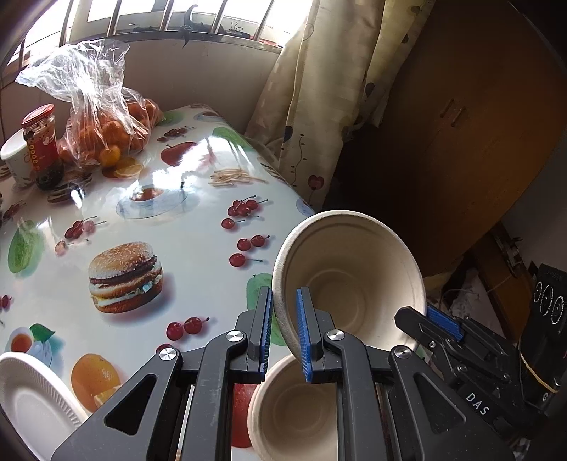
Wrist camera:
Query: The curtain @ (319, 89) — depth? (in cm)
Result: 40.6 centimetres
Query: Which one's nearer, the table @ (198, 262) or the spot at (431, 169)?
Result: the table @ (198, 262)
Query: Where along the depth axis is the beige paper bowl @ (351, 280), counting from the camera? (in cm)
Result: 18.9 centimetres
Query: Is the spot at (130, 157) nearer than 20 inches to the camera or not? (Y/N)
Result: Y
